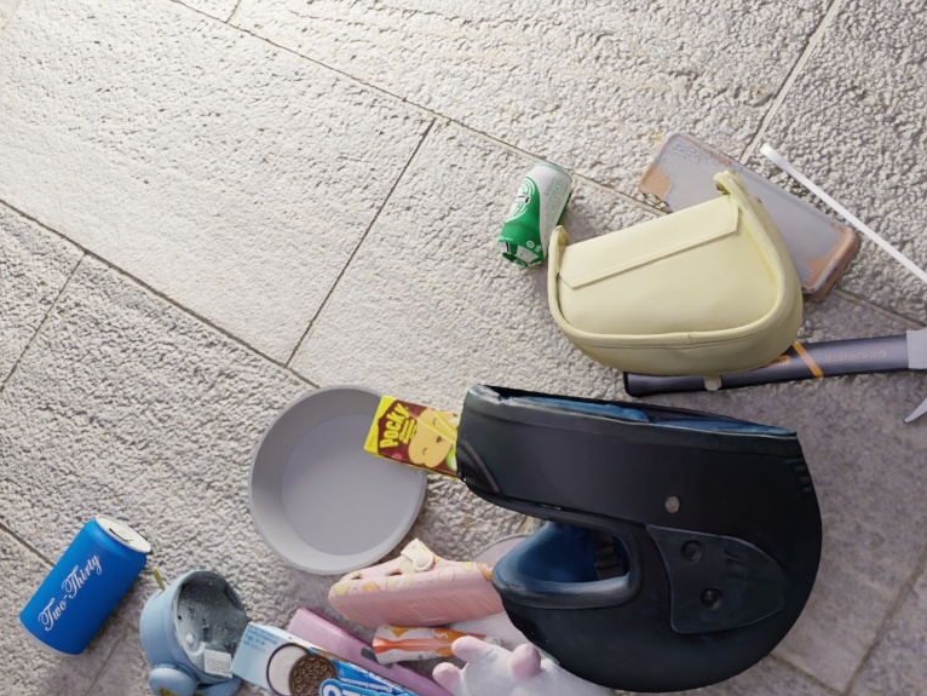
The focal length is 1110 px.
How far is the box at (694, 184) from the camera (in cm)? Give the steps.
Edge pixels: (657, 151), (844, 271)
Real span ~ 21.4 cm
Apparent span = sqrt((844 - 657)**2 + (271 - 151)**2) = 222 px
Distance = focal length * real span / apparent span = 1110 * 21.4 / 222 = 107.0 cm
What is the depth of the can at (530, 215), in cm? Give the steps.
Edge pixels: (555, 165), (514, 264)
Real span ~ 11.1 cm
Apparent span = sqrt((555 - 514)**2 + (264 - 165)**2) = 107 px
Distance = focal length * real span / apparent span = 1110 * 11.1 / 107 = 115.1 cm
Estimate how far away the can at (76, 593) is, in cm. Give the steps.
Edge pixels: (130, 526), (43, 644)
Real span ~ 16.0 cm
Apparent span = sqrt((130 - 43)**2 + (644 - 526)**2) = 147 px
Distance = focal length * real span / apparent span = 1110 * 16.0 / 147 = 120.8 cm
